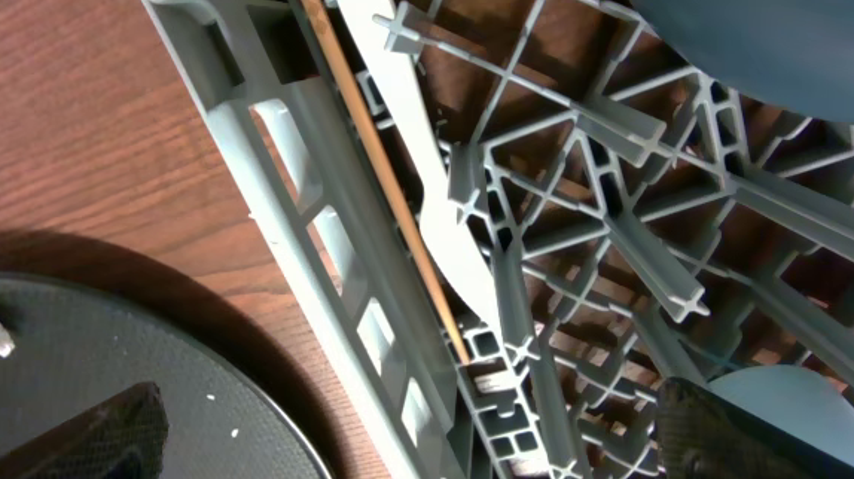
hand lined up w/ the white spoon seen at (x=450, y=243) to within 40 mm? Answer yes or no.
yes
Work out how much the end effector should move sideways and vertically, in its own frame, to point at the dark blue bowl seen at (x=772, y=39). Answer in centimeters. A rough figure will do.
right 9; up 7
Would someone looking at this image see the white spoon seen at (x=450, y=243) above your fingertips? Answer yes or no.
yes
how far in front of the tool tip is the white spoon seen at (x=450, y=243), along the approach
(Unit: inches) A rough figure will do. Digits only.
5
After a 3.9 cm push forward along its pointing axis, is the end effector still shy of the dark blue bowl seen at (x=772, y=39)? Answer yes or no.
yes
